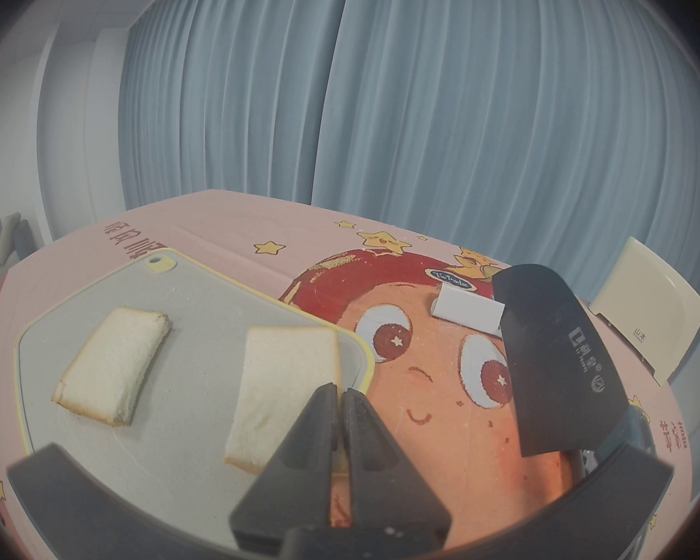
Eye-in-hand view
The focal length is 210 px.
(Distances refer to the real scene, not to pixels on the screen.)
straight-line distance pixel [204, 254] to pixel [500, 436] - 29.3 cm.
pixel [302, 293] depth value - 17.0 cm.
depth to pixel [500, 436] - 8.5 cm.
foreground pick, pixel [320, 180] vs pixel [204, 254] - Pixel [204, 254].
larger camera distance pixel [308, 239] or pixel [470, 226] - Pixel [470, 226].
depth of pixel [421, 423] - 9.2 cm.
